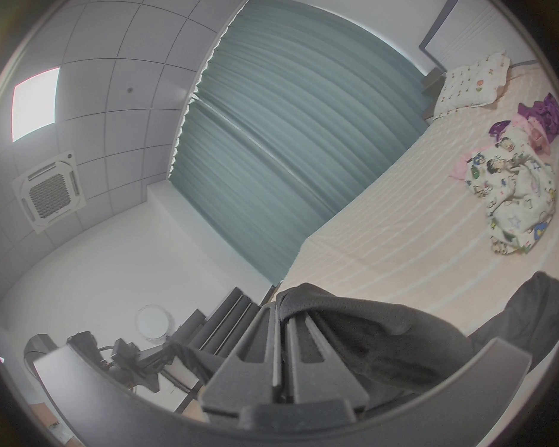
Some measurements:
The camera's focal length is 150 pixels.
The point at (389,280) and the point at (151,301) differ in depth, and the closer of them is the point at (389,280).
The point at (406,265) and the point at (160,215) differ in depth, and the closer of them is the point at (406,265).
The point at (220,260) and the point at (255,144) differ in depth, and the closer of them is the point at (255,144).
